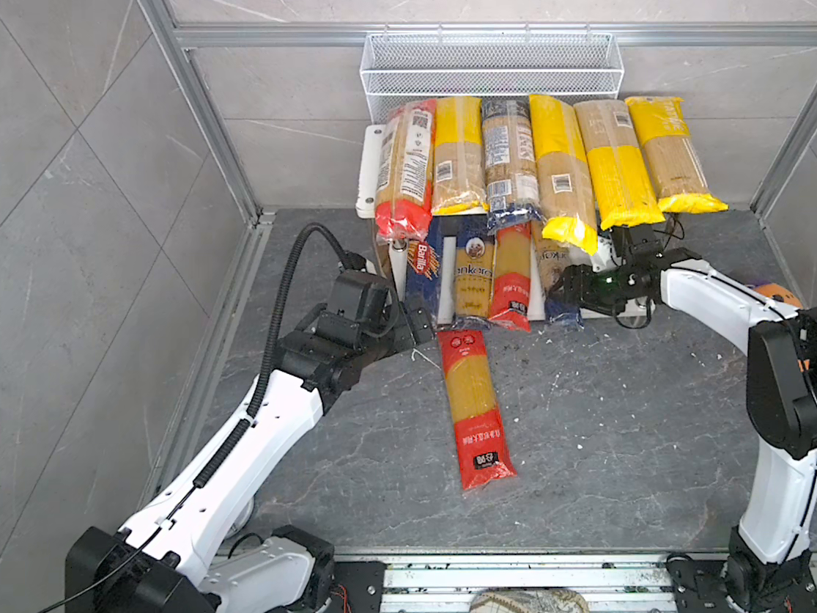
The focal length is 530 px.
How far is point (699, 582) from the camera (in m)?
0.751
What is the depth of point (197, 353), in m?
1.055
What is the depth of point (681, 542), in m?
0.796
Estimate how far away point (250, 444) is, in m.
0.470
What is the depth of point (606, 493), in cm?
83.7
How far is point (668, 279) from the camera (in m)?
0.696
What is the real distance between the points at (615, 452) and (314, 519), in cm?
48.5
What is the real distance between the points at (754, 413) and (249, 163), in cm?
106.5
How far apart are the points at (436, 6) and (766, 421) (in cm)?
78.6
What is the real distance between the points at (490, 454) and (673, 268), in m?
0.408
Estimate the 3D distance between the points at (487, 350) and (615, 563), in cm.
39.3
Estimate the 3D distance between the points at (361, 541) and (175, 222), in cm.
64.5
